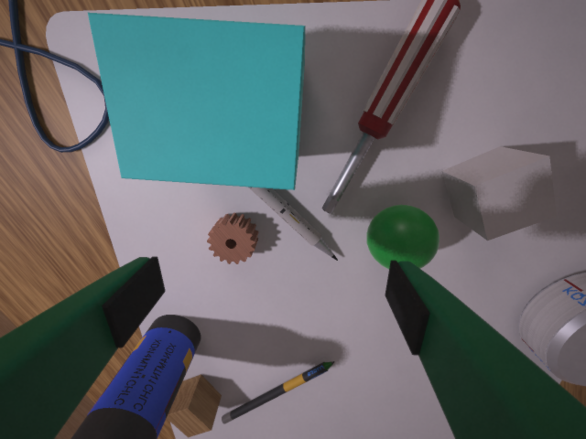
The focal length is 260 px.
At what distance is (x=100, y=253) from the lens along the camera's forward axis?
0.678ft

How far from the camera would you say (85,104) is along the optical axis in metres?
0.16

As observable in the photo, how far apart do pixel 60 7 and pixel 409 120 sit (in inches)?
8.18

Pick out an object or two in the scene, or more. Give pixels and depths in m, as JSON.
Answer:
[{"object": "gear", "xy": [235, 232], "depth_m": 0.175}, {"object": "ball", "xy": [403, 236], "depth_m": 0.147}, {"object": "bottle", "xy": [145, 383], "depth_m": 0.173}, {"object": "cube", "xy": [501, 191], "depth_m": 0.138}, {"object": "pen", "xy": [293, 219], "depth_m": 0.177}, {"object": "block", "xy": [202, 98], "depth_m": 0.089}]

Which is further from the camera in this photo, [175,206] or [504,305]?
[504,305]

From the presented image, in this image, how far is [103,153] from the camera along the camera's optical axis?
0.17m

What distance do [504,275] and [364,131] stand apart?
0.16 meters

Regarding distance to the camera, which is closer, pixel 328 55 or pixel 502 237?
pixel 328 55

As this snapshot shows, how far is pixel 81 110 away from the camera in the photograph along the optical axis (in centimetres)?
16.4

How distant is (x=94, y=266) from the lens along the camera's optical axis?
0.21 m

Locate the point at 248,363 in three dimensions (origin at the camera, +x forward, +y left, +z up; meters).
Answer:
(0.248, 0.042, -0.137)

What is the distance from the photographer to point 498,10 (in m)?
0.14

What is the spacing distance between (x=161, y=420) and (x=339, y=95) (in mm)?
235

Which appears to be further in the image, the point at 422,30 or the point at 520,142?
the point at 520,142

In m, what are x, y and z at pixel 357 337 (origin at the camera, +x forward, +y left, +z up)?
(0.230, -0.057, -0.104)

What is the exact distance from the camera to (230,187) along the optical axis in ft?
0.59

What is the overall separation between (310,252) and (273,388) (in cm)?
16.0

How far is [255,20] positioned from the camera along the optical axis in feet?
0.47
